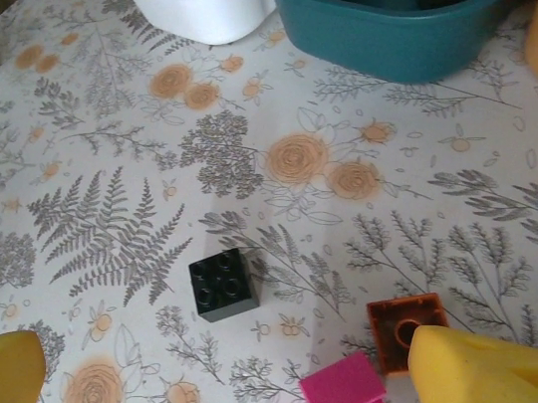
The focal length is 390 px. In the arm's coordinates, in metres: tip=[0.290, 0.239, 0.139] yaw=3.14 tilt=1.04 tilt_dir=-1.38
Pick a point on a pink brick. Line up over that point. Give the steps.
Pink brick: pixel (345, 389)
Spot straight below the gripper: (302, 398)
Offset right in the image ~ 0.022 m
Offset up in the image ~ 0.000 m
Image right, in the arm's axes = (cos(yaw), sin(yaw)) = (cos(3.14), sin(3.14)) = (-1.000, 0.002)
Image up, in the arm's axes = (-sin(yaw), cos(yaw)) = (-0.002, -1.000)
Move = offset right * image right + offset up * image up = 0.022 * (-1.000, 0.002) + 0.000 * (-0.002, -1.000) = (-0.022, 0.000) m
Goal = tip + move = (0.290, 0.239) + (-0.022, 0.000) = (0.268, 0.239) m
Distance to move = sqrt((-0.022)**2 + 0.000**2) = 0.022 m
Lined up to begin with (within 0.02 m)? 0.022 >= 0.02, so no
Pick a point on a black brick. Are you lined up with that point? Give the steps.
Black brick: pixel (223, 283)
Spot straight below the gripper: (302, 398)
Offset right in the image ~ -0.033 m
Offset up in the image ~ 0.057 m
Image right, in the arm's axes = (cos(yaw), sin(yaw)) = (cos(3.14), sin(3.14)) = (-1.000, 0.002)
Image up, in the arm's axes = (-sin(yaw), cos(yaw)) = (-0.002, -1.000)
Move = offset right * image right + offset up * image up = -0.033 * (-1.000, 0.002) + 0.057 * (-0.002, -1.000) = (0.033, -0.057) m
Goal = tip + move = (0.290, 0.239) + (0.033, -0.057) = (0.323, 0.182) m
Distance to move = sqrt(0.033**2 + (-0.057)**2) = 0.066 m
Lined up (within 0.02 m)? 0.066 >= 0.02, so no
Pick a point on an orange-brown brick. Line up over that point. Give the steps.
Orange-brown brick: pixel (403, 322)
Spot straight below the gripper: (302, 398)
Offset right in the image ~ 0.053 m
Offset up in the image ~ 0.026 m
Image right, in the arm's axes = (cos(yaw), sin(yaw)) = (cos(3.14), sin(3.14)) = (-1.000, 0.002)
Image up, in the arm's axes = (-sin(yaw), cos(yaw)) = (-0.002, -1.000)
Move = offset right * image right + offset up * image up = 0.053 * (-1.000, 0.002) + 0.026 * (-0.002, -1.000) = (-0.053, -0.026) m
Goal = tip + move = (0.290, 0.239) + (-0.053, -0.026) = (0.237, 0.213) m
Distance to move = sqrt((-0.053)**2 + (-0.026)**2) = 0.059 m
Lined up to begin with (within 0.02 m)? 0.059 >= 0.02, so no
